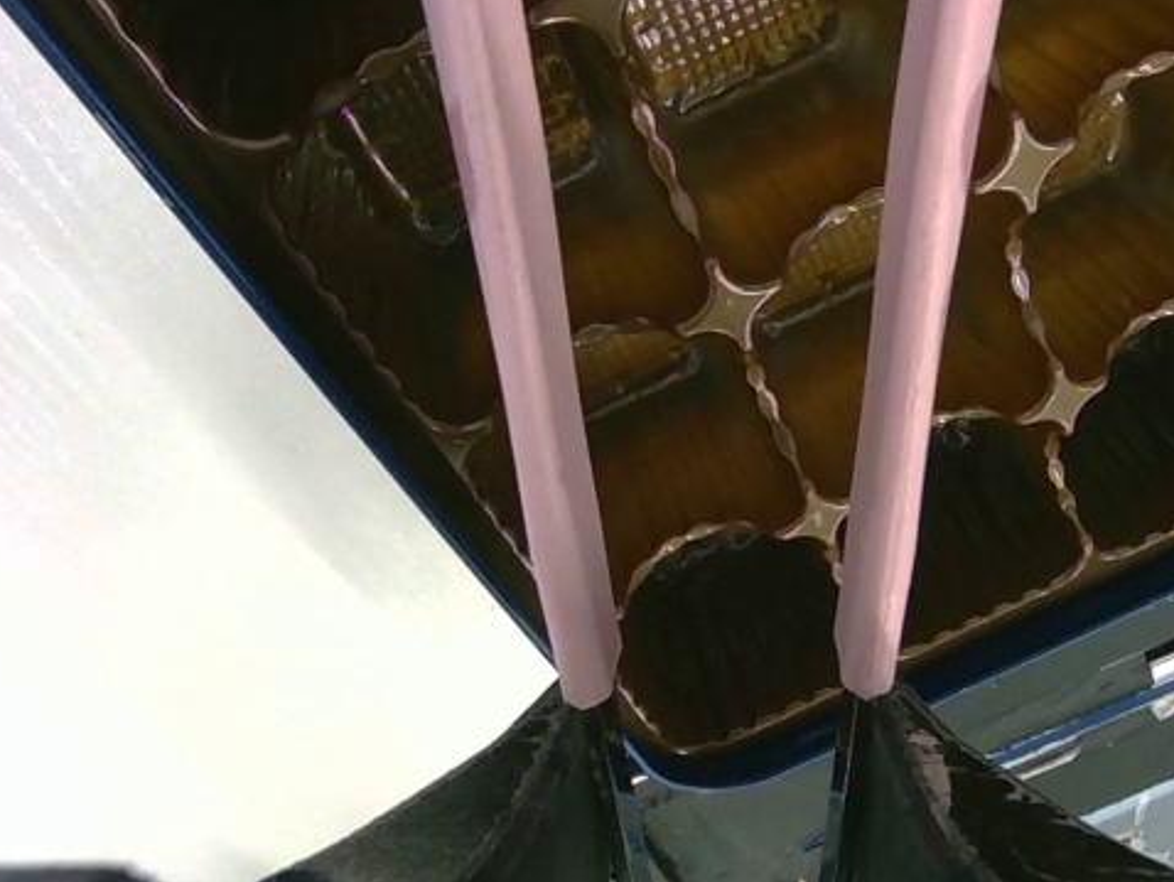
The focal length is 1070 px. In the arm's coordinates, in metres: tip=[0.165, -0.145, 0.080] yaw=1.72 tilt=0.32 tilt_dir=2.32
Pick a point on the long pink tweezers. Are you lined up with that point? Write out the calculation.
Long pink tweezers: pixel (534, 421)
Going straight down, the gripper lands at: (663, 489)
Offset right in the picture ≈ -0.021 m
Offset up in the picture ≈ 0.053 m
Picture right, in the arm's axes = (cos(yaw), sin(yaw)) = (cos(1.72), sin(1.72)) = (-0.149, 0.989)
Picture up, in the arm's axes = (-sin(yaw), cos(yaw)) = (-0.989, -0.149)
Move = offset right * picture right + offset up * picture up = -0.021 * (-0.149, 0.989) + 0.053 * (-0.989, -0.149) = (-0.049, -0.029) m
Target = tip + move = (0.165, -0.145) + (-0.049, -0.029) = (0.116, -0.174) m
Length of the move = sqrt((-0.049)^2 + (-0.029)^2) = 0.057 m
Lined up (within 0.02 m)? 0.057 >= 0.02, so no
